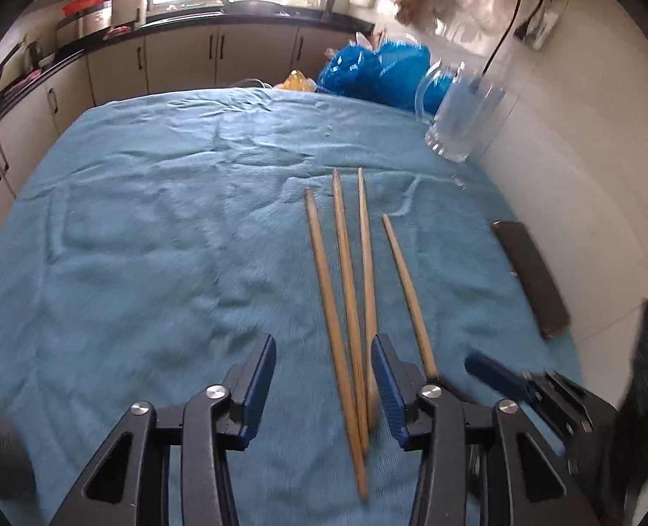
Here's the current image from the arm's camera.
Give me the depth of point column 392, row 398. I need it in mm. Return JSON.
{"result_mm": 79}
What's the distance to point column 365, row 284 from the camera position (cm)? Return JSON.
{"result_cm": 19.3}
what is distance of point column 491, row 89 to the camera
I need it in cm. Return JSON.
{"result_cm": 26.4}
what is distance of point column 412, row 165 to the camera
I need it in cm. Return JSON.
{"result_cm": 31.4}
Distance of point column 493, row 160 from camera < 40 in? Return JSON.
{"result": true}
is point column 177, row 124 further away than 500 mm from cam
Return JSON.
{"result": false}
